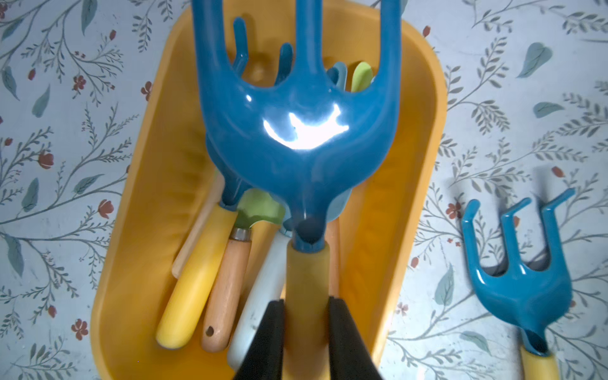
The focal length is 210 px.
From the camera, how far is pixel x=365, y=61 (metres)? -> It's 0.143 m away.
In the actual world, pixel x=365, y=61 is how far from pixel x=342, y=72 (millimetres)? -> Straight line: 18 mm.
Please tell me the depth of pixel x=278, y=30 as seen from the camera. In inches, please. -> Estimated at 5.7 in.
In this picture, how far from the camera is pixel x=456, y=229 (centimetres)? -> About 17.6 cm.
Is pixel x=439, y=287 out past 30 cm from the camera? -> No.
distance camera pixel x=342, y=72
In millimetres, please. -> 140 mm from the camera.
